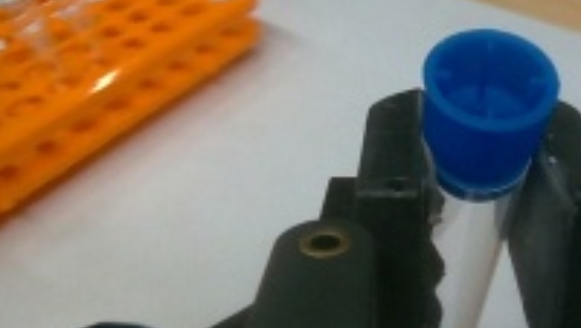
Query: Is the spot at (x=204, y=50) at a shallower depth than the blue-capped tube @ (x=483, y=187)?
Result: no
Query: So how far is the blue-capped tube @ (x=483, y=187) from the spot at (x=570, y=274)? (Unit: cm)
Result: 1.7 centimetres
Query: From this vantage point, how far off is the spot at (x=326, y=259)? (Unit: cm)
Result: 6.9 centimetres
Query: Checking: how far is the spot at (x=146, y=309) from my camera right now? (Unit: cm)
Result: 30.5 centimetres
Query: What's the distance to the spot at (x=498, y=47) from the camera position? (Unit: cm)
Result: 7.9 centimetres
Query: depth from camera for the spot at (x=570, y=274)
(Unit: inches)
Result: 2.9 inches
